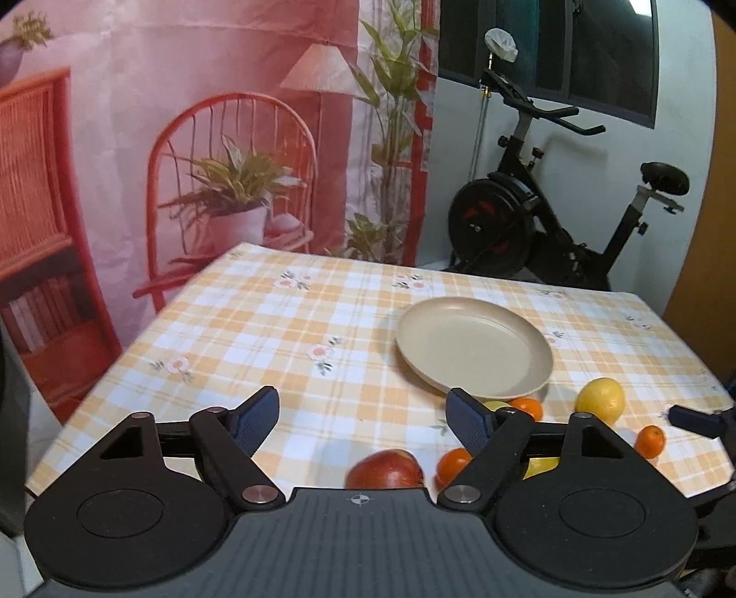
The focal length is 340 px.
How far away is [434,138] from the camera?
1.49m

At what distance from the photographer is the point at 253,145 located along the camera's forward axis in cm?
62.3

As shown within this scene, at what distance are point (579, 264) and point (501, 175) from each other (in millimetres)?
508

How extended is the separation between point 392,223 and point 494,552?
1.09 m

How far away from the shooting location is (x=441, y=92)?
4.509 feet

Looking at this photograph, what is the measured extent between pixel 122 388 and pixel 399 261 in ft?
3.28

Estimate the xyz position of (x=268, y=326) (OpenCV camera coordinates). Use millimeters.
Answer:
(-118, 19, 435)

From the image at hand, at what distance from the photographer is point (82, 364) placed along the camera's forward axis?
1.643ft

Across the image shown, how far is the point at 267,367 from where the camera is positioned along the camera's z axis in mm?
370

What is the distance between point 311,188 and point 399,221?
395 millimetres

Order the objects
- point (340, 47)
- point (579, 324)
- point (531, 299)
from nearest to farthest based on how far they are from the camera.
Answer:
point (579, 324) < point (531, 299) < point (340, 47)

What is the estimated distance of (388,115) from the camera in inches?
34.31

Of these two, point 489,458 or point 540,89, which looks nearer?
point 489,458

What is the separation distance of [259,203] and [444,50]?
5.002 feet

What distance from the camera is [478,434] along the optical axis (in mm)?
106

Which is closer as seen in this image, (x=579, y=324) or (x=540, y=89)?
(x=579, y=324)

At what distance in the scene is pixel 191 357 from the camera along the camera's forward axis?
37.0 cm

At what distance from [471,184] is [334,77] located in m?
0.98

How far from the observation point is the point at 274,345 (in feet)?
1.32

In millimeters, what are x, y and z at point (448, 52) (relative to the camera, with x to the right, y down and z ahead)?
(478, -1403, 1430)

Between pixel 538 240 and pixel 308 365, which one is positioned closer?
pixel 308 365

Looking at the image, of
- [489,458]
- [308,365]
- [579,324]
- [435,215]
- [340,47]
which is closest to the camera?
[489,458]

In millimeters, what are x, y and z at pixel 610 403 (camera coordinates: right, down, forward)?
(252, 93, 272)
